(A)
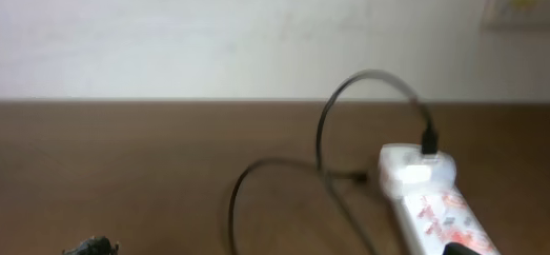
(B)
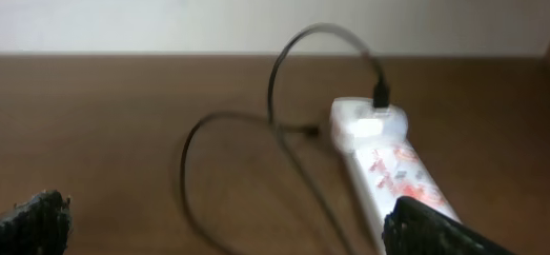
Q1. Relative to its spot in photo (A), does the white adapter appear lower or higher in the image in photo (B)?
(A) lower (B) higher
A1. B

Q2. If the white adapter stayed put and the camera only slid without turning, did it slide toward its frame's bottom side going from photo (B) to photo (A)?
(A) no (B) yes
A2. A

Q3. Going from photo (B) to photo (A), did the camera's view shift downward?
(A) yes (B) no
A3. B

